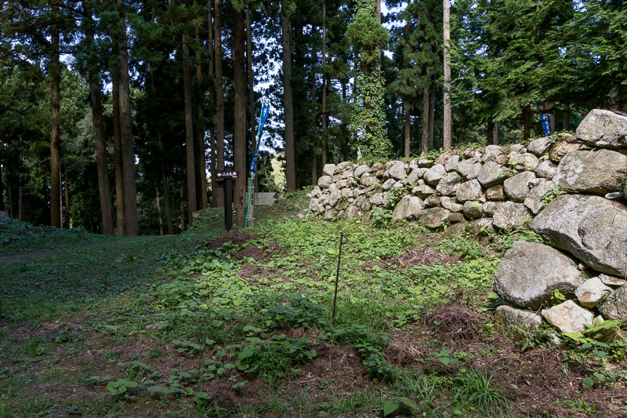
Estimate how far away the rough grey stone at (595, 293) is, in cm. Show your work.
Opposite edges: (580, 303), (602, 282)
Actual size ≈ 23.7 cm
Size in the image = √((602 − 580)² + (303 − 282)²) = 30 px
Focal length ≈ 410 px
Depth = focal length × actual size ÷ size in the image = 410 × 23.7 ÷ 30 = 323.9 cm
